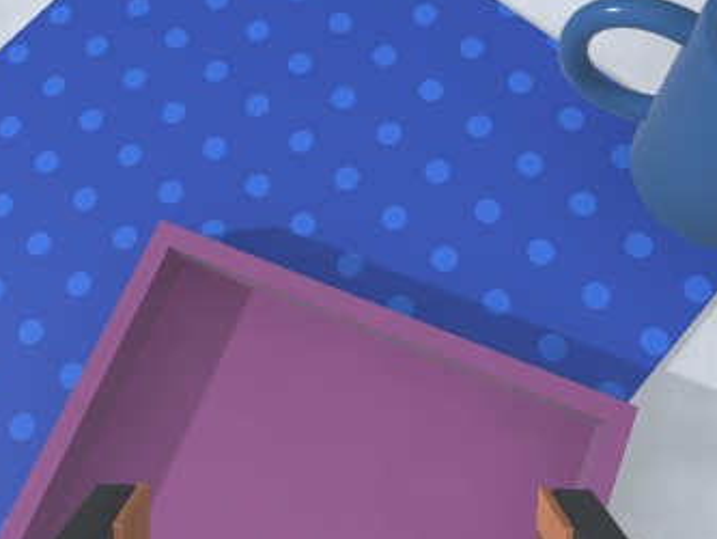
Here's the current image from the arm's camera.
If I'm looking through this camera, how far away is the surface at [216, 432] in mm? Approximately 276 mm.
Tell me how far into the scene the surface at [311, 93] sits, measured from the camera. Give it in mm. Approximately 313 mm.
Compute the depth of the surface at [547, 175] in camera coordinates. Give it in mm. Approximately 293 mm.
